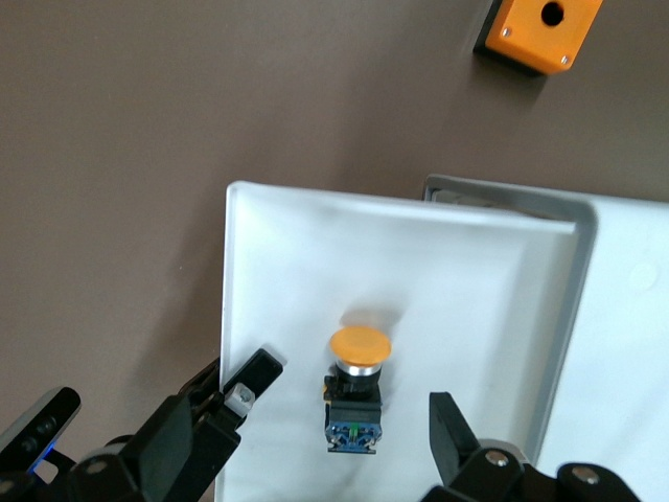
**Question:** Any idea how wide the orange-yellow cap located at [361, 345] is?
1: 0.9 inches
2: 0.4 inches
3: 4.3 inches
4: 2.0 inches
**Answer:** 1: 0.9 inches

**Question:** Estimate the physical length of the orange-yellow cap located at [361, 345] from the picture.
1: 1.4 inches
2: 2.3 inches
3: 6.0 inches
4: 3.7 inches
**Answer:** 1: 1.4 inches

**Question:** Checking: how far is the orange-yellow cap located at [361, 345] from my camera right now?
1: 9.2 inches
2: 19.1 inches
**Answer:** 1: 9.2 inches

